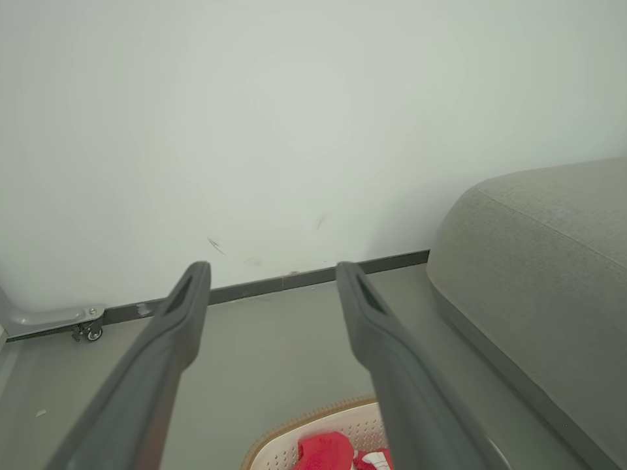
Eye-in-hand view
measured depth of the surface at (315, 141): 73 centimetres.
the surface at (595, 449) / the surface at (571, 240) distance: 31 centimetres.
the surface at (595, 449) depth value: 46 centimetres.
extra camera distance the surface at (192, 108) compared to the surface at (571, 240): 12 centimetres.
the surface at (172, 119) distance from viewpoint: 62 centimetres.
